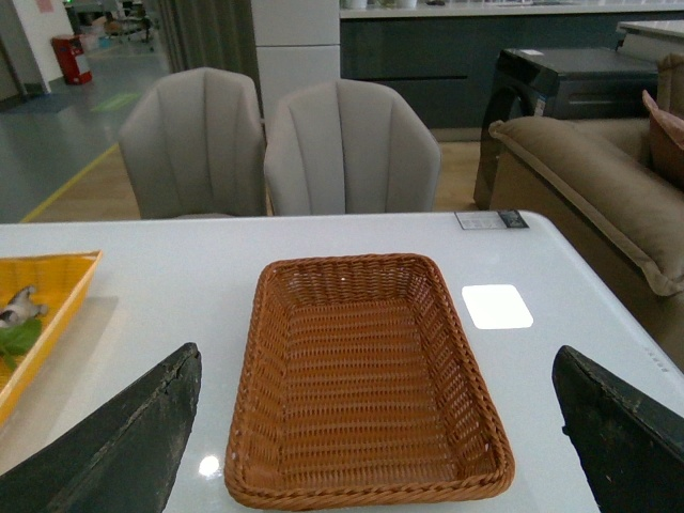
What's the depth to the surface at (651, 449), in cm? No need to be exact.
Roughly 7 centimetres from the viewpoint.
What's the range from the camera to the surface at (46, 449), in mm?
Its depth is about 65 millimetres.
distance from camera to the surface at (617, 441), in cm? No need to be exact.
That's 8 centimetres.
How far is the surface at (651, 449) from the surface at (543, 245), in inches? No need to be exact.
approx 31 inches
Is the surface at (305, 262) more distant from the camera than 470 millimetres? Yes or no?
Yes.
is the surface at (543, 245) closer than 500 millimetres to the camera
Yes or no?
No.
